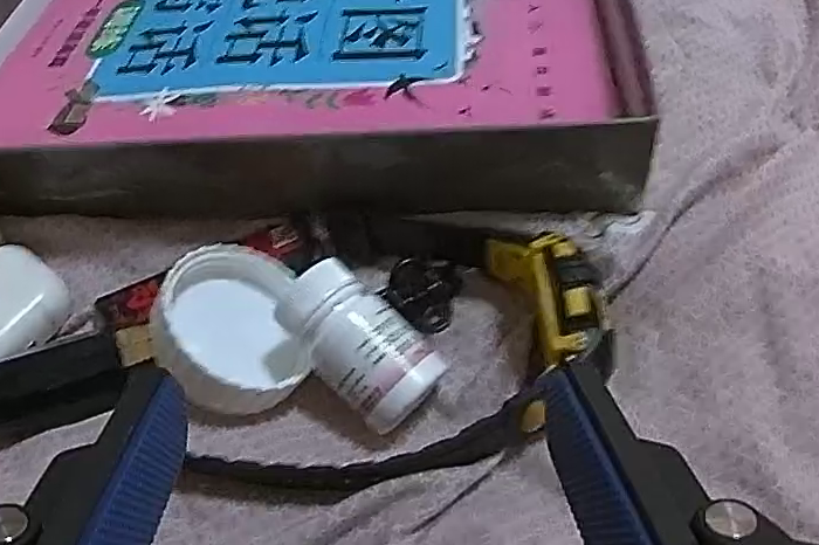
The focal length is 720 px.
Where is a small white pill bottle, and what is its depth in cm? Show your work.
Location: (371, 339)
Opposite edges: (292, 279), (419, 407)
Size in the image = sqrt((419 - 292)^2 + (407 - 279)^2) = 180 px
True size: about 4.9 cm
Distance from the camera = focal length * true size / size in the image = 720 * 4.9 / 180 = 19.6 cm
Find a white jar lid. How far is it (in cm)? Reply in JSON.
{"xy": [232, 330], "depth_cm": 19.7}
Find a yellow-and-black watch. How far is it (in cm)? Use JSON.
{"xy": [555, 289], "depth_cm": 18.1}
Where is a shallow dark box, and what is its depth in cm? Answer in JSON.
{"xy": [286, 172], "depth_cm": 22.8}
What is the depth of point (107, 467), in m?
0.088
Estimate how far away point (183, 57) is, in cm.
30.6
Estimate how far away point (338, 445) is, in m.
0.191
